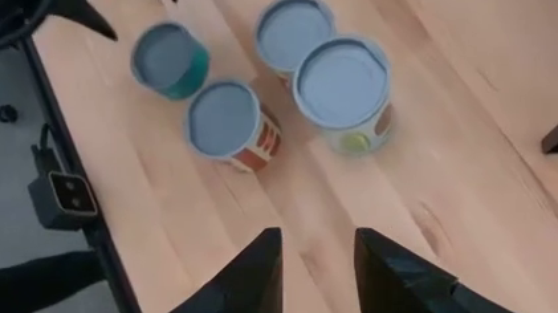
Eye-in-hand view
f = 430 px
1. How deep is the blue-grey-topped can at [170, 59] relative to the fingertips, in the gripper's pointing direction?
~0.304m
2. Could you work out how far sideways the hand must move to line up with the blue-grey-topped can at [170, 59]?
left 0.115m
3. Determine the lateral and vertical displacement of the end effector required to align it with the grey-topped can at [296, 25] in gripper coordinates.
left 0.002m and up 0.044m
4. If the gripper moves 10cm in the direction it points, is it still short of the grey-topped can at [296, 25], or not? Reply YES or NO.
YES
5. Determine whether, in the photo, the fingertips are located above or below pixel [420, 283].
above
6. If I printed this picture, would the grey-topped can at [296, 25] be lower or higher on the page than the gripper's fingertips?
higher
